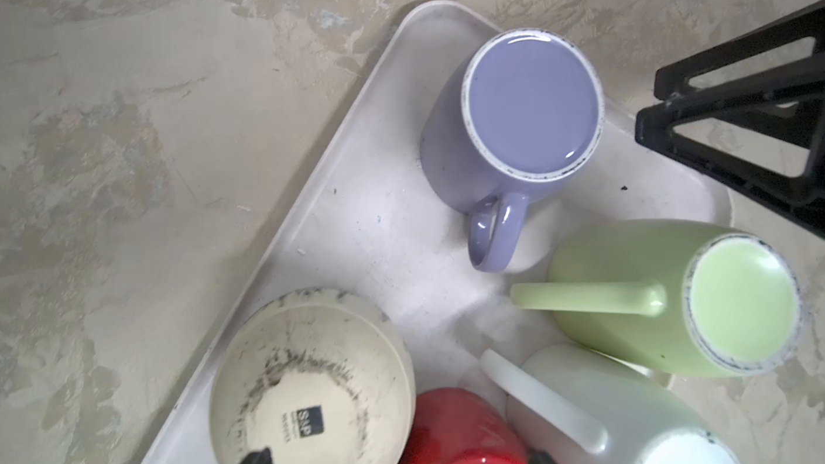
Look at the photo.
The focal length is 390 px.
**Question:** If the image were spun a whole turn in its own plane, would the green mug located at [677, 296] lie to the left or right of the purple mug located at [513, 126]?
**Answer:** right

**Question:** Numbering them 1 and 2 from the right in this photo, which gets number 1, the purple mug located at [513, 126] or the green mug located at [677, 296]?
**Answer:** the green mug

